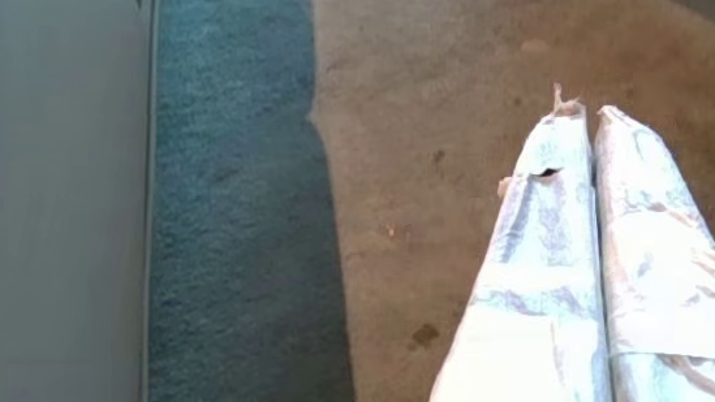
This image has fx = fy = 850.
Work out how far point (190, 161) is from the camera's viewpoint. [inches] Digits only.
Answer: 36
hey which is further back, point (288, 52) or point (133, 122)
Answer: point (288, 52)
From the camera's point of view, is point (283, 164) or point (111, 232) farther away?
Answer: point (283, 164)
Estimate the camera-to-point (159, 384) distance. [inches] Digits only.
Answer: 32
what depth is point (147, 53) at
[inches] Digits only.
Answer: 30
